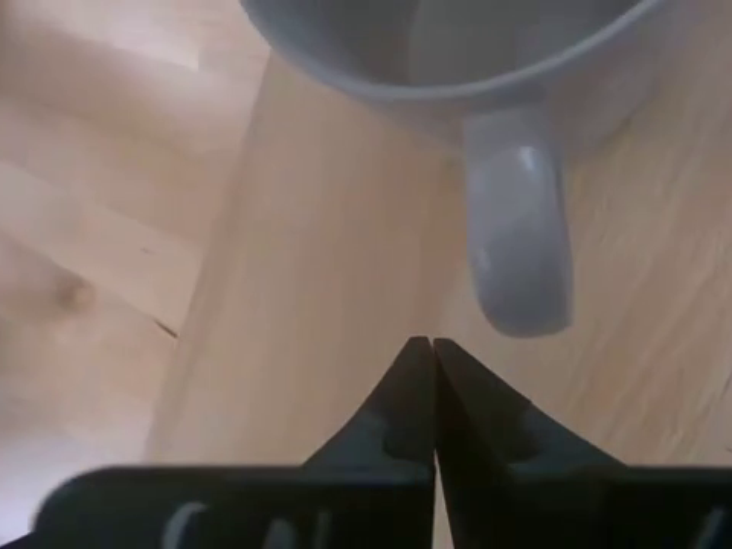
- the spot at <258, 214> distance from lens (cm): 22
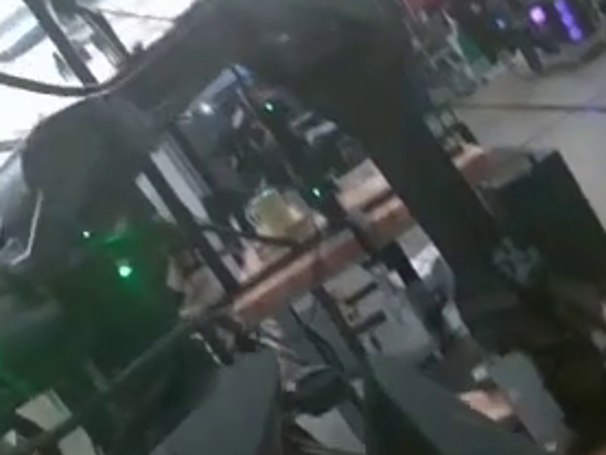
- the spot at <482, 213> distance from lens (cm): 58
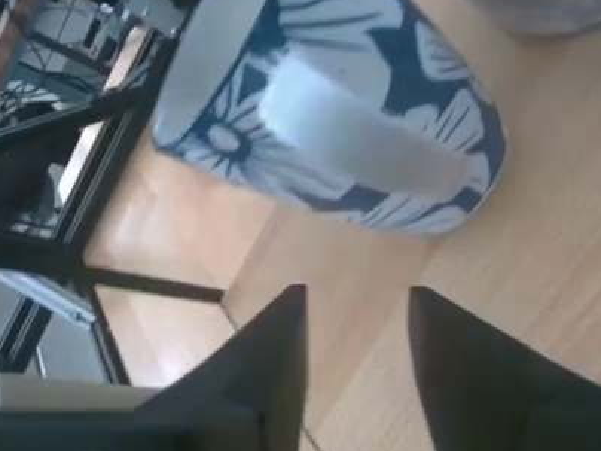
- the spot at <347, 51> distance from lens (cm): 12
